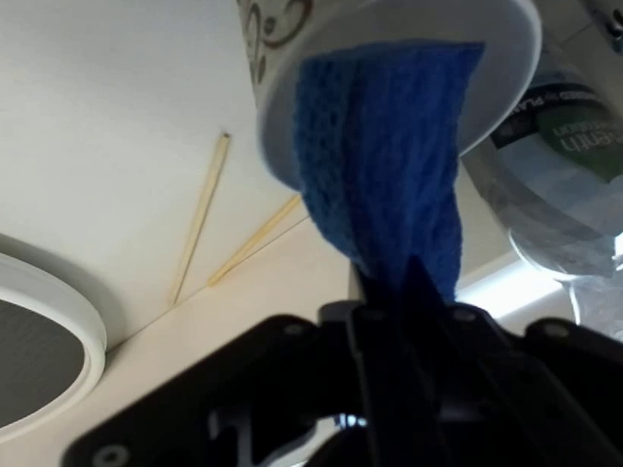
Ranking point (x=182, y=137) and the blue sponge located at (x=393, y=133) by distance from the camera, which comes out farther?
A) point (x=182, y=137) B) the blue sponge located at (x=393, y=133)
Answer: A)
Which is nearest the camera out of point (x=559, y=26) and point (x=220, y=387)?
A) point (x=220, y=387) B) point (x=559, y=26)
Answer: A)
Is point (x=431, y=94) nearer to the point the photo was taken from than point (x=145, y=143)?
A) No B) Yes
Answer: B)
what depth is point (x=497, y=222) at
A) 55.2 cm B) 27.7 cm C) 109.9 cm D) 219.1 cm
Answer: B)
